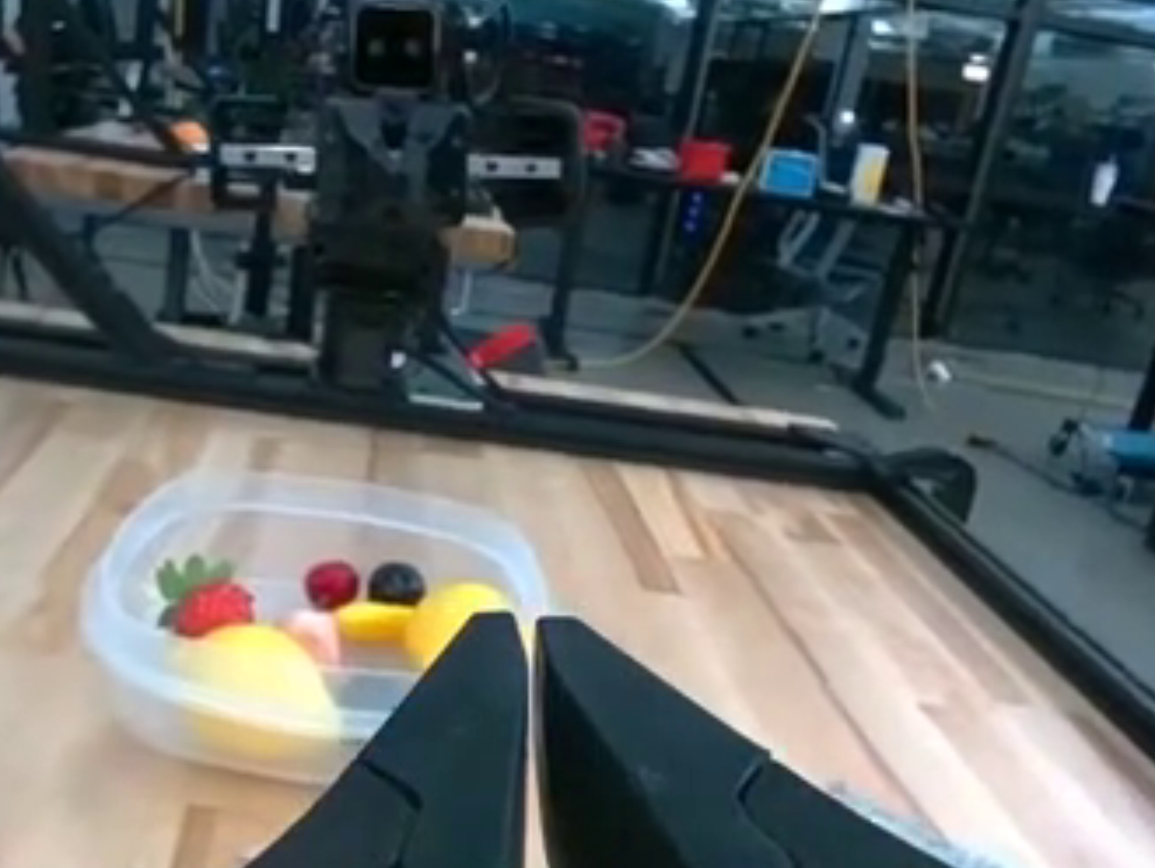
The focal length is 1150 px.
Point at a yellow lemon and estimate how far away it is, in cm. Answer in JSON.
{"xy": [246, 663], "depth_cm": 37.3}
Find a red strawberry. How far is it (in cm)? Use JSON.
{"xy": [330, 582], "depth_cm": 49.0}
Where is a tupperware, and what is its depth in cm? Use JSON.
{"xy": [278, 523], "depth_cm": 50.7}
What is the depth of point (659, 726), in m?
0.081
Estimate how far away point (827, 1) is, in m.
4.236
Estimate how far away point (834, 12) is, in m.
4.252
